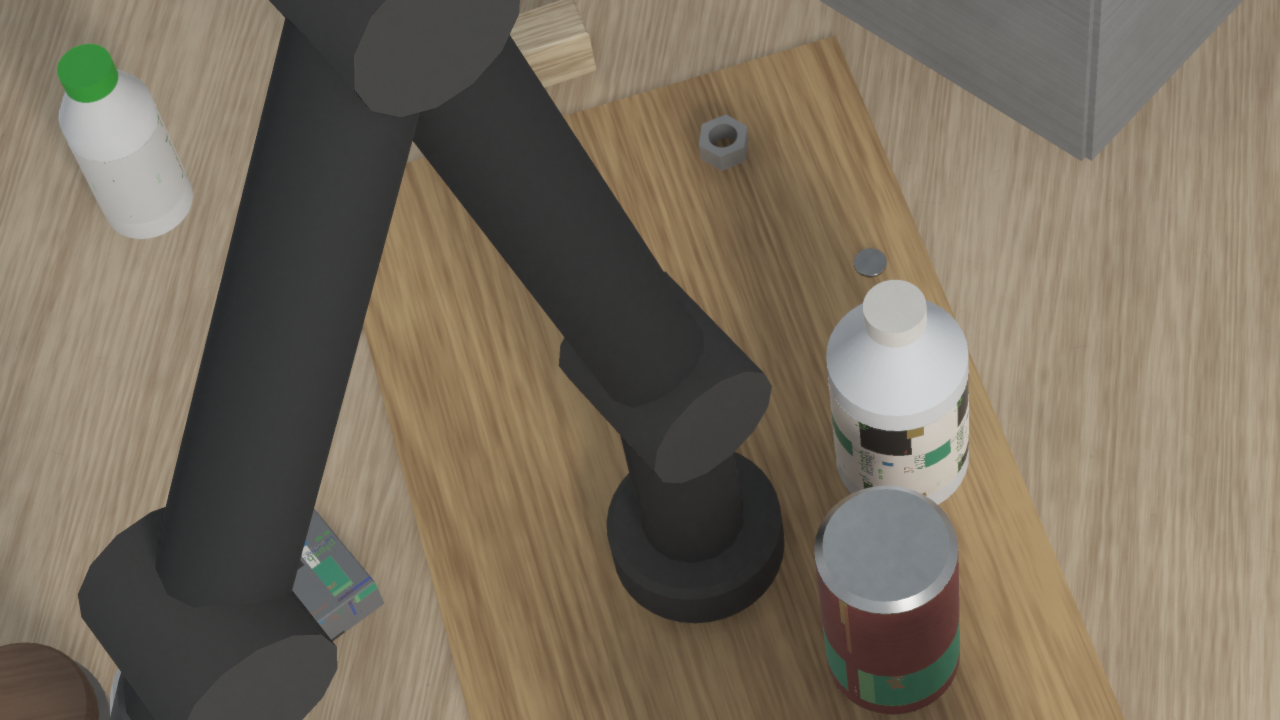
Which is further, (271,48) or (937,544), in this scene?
(271,48)

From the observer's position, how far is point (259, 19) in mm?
1558

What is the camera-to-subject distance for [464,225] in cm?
146.0

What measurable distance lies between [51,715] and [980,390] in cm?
50.4

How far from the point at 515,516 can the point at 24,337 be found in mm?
311

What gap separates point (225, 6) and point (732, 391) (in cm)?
54.9

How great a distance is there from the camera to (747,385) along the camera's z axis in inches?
45.90

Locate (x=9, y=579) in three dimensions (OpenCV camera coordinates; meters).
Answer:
(-0.334, 0.116, 1.376)

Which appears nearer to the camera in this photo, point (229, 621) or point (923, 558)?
point (229, 621)

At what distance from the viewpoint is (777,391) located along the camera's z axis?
138.1 cm

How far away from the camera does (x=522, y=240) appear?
1.005m

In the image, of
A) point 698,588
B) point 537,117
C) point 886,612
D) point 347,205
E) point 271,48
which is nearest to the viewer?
point 347,205

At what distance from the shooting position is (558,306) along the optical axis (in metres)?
1.061

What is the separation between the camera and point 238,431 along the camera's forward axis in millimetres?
907

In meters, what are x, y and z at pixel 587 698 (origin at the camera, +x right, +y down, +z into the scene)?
(-0.026, 0.170, 1.300)

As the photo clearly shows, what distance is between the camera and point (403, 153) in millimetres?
889
